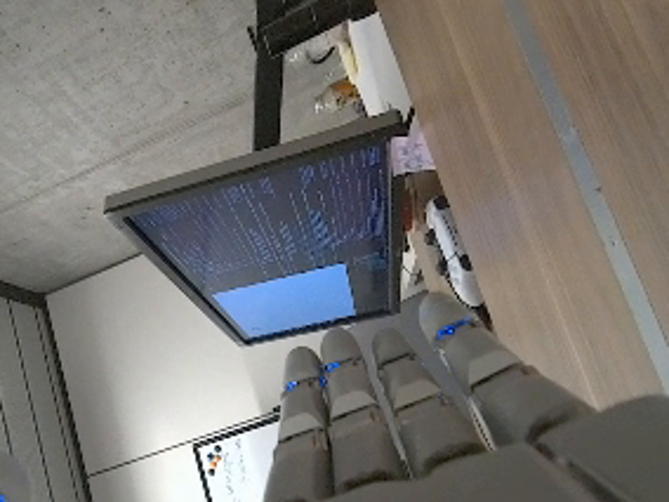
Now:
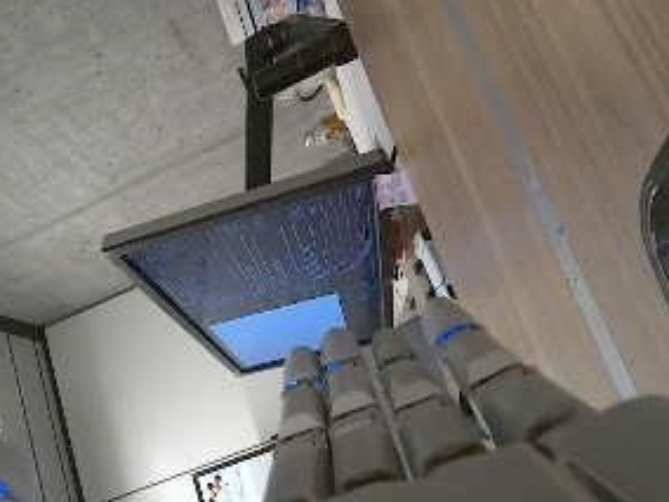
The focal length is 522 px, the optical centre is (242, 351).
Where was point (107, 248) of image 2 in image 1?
[109, 210]
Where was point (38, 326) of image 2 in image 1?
[40, 293]
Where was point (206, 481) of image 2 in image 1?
[206, 452]
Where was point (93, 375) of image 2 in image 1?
[94, 344]
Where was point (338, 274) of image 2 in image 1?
[346, 243]
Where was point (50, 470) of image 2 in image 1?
[51, 437]
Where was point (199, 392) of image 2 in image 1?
[201, 362]
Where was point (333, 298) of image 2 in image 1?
[341, 267]
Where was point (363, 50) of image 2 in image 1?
[383, 2]
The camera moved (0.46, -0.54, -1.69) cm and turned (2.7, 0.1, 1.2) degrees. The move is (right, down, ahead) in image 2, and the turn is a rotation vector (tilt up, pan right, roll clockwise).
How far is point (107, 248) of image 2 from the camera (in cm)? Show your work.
Same point in image 1: (109, 210)
Lens distortion: small, but non-square pixels can throw off triangulation
Estimated depth ≈ 66.9 cm
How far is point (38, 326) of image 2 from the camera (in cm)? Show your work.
Same point in image 1: (40, 293)
Lens distortion: small
Corrected for the turn = (40, 293) rotated by (-2.7, -0.1, -1.2) degrees = (39, 322)
Parallax in y = 322 - 326 = -4 px, too small to triangulate
Estimated depth ≈ 256.6 cm
